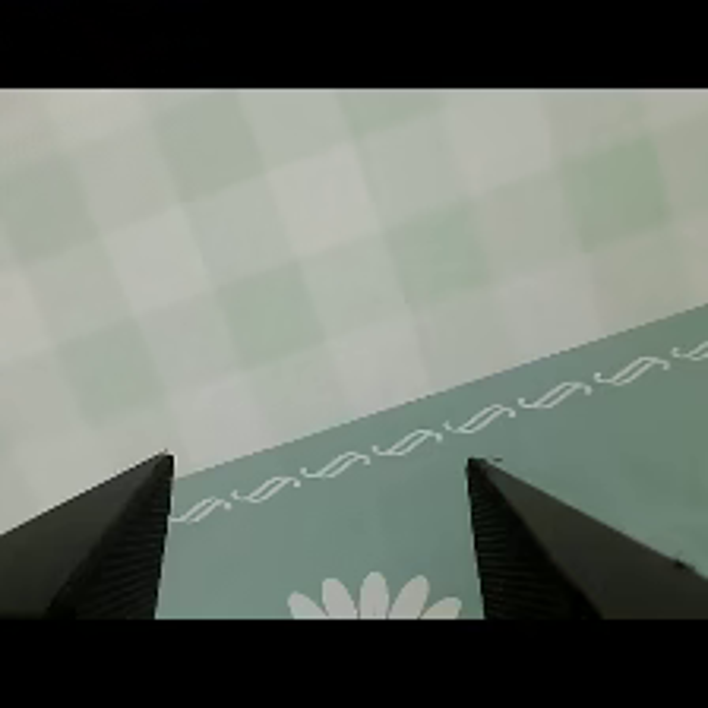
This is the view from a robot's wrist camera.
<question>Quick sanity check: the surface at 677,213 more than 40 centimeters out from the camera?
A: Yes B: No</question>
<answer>B</answer>
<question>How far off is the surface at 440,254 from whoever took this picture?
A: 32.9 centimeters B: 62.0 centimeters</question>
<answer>A</answer>
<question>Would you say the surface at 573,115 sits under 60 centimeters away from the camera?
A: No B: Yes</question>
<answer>B</answer>
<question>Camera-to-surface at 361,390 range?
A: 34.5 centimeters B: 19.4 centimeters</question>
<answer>A</answer>
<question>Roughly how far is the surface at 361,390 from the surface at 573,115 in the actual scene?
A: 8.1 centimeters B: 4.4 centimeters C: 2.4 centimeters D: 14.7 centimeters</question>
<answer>D</answer>
